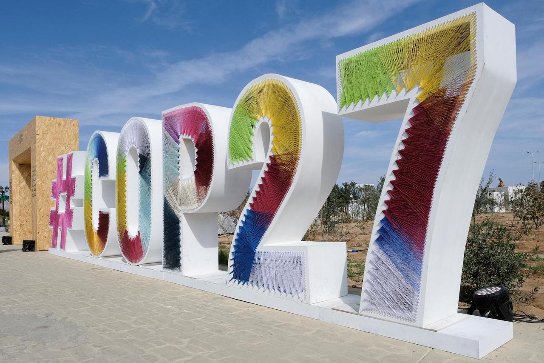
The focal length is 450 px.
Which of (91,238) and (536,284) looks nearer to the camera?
(536,284)

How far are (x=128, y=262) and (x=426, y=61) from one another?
310 inches

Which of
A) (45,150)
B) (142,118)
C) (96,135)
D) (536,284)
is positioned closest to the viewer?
(536,284)

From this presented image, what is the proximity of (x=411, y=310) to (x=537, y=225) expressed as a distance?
1544 cm

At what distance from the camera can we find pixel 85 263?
39.7 feet

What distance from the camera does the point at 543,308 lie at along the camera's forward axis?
671 cm

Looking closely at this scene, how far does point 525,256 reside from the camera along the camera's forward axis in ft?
24.4

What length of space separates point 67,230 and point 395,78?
38.6ft

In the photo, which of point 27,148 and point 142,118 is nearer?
point 142,118

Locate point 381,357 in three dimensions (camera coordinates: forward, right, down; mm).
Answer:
(4441, 1092, 1752)

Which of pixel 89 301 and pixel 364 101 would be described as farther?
pixel 89 301

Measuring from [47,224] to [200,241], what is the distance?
36.0 ft

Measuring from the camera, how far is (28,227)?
20.6 meters

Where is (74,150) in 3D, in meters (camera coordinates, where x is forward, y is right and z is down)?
(17.38, -7.71, -1.21)

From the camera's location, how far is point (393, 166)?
5.32m

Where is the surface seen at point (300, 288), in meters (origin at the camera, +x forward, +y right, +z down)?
(6.22, 0.40, 1.50)

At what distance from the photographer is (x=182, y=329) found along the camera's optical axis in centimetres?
562

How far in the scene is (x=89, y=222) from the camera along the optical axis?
12.4m

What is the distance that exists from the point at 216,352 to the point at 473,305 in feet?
11.1

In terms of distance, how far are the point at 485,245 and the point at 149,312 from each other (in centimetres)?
528

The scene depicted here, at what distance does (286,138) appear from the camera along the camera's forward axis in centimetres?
656

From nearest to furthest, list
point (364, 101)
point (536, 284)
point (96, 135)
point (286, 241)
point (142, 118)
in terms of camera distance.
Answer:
1. point (364, 101)
2. point (286, 241)
3. point (536, 284)
4. point (142, 118)
5. point (96, 135)

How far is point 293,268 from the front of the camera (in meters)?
6.33
